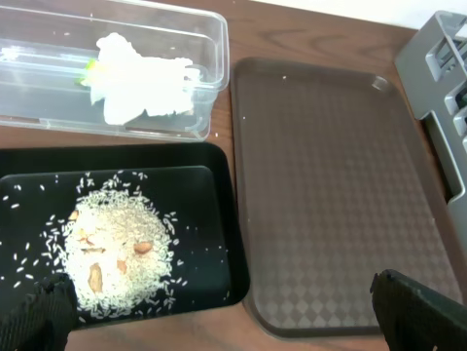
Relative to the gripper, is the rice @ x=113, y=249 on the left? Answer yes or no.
yes
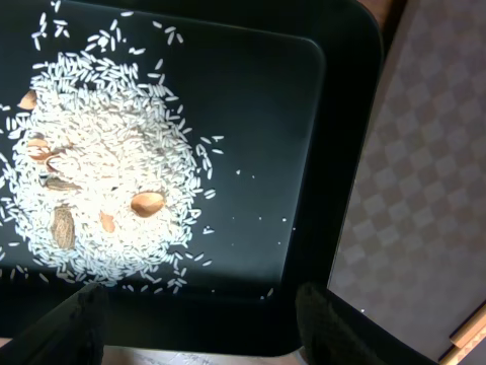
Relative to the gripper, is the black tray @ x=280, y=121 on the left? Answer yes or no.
no
